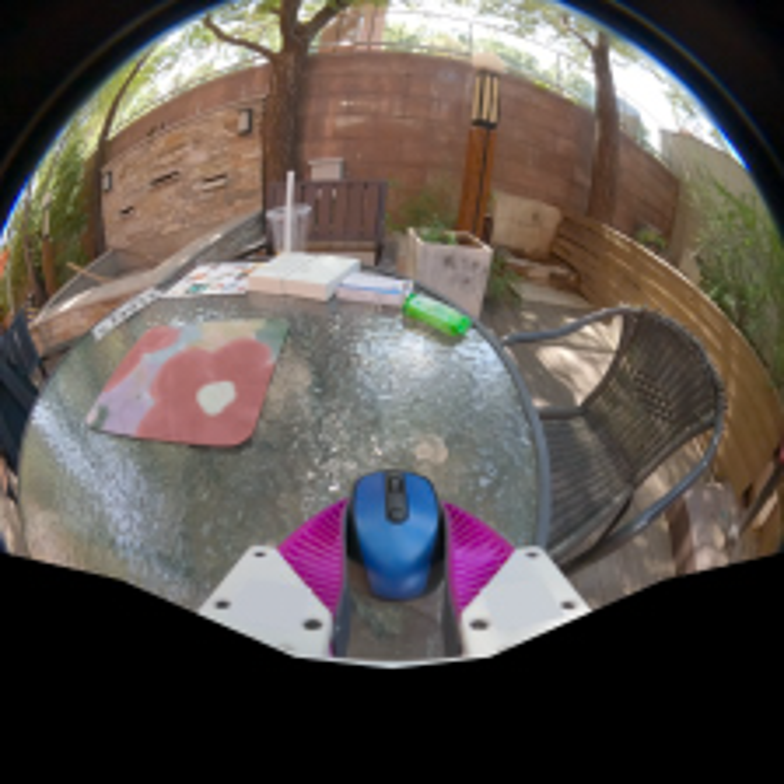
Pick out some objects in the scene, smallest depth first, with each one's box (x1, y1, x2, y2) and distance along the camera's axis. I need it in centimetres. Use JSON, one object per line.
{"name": "floral mouse pad", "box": [88, 318, 287, 448], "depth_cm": 28.2}
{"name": "green plastic package", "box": [402, 294, 472, 336], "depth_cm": 39.0}
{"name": "white book", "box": [336, 273, 413, 304], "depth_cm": 42.1}
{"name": "white book", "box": [248, 252, 360, 301], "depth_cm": 43.3}
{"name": "clear plastic cup", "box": [266, 203, 312, 252], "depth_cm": 48.1}
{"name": "black wicker chair", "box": [500, 308, 724, 574], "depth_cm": 56.1}
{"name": "wooden bench", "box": [266, 182, 388, 266], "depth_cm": 104.1}
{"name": "stone planter", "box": [406, 228, 494, 318], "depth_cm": 158.1}
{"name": "stone planter", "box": [494, 192, 564, 262], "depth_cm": 277.3}

